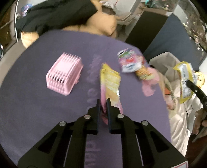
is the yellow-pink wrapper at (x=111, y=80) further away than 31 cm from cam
No

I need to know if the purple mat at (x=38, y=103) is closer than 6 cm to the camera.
No

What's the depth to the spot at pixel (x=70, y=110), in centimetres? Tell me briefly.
It's 12.8 cm away.

